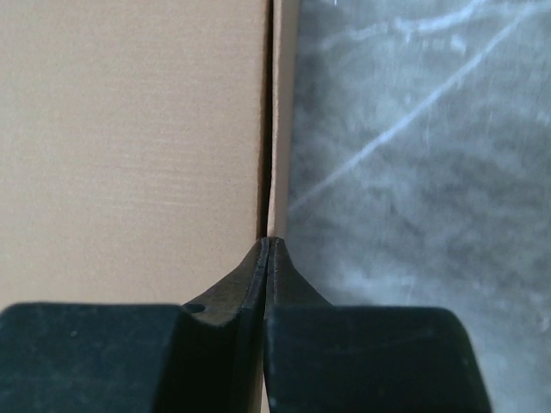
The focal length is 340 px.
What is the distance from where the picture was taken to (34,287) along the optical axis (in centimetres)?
23.3

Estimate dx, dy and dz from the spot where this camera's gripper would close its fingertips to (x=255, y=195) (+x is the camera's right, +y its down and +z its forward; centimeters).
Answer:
(-0.9, -2.3, 3.4)

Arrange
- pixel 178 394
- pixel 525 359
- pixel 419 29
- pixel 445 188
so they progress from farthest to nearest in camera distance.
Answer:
pixel 525 359, pixel 445 188, pixel 419 29, pixel 178 394

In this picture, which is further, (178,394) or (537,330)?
(537,330)

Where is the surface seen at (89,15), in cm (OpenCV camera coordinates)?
(-10.5, -10.4, 18.3)

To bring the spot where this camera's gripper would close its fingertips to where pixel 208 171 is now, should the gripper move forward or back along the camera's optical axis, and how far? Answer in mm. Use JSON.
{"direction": "forward", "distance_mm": 37}

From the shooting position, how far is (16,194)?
21.7cm

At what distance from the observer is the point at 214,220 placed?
0.627 ft

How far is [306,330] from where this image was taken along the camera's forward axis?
0.032m

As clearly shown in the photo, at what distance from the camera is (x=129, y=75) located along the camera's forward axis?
184 millimetres

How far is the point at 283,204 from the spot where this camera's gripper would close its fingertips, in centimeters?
2.9

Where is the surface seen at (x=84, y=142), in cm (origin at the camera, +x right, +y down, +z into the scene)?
(-11.6, -3.7, 19.8)

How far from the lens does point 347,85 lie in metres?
0.181

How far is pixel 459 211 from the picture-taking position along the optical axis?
19.3 cm

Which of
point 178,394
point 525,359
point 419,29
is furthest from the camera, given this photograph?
point 525,359

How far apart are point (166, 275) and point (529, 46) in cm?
23.0

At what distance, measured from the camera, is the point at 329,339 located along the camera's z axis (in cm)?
3.2

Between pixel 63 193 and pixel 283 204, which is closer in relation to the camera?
pixel 283 204

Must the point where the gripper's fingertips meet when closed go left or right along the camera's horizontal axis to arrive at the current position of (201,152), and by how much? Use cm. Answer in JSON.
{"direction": "left", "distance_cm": 3.8}

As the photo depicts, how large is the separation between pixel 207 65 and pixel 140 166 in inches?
2.69

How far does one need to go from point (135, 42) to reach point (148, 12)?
0.017 metres

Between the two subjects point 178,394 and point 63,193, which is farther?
point 63,193

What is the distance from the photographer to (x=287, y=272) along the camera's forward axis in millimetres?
101

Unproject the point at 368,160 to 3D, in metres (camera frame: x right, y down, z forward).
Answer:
(0.049, -0.025, 0.192)

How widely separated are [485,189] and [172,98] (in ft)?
0.588

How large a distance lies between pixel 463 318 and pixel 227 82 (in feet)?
0.661

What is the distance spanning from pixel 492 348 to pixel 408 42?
0.640 ft
